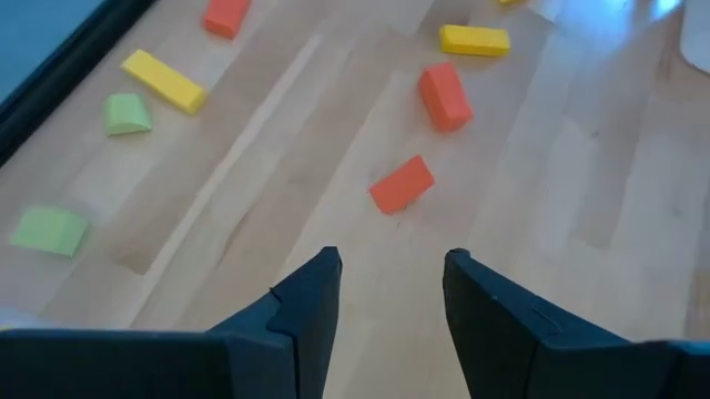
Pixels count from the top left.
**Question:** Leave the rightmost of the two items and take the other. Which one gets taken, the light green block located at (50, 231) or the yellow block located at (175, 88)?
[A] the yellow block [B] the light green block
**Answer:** B

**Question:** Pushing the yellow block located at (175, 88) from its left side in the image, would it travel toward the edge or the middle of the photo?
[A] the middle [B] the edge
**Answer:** A

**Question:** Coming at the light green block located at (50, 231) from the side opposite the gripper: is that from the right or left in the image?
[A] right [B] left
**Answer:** B

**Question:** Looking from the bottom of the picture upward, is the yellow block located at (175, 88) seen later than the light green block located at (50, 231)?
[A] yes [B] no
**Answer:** A

